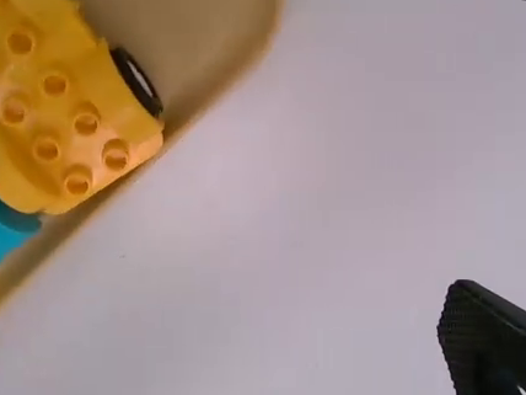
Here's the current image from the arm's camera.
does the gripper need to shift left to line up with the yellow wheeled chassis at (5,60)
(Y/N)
Y.
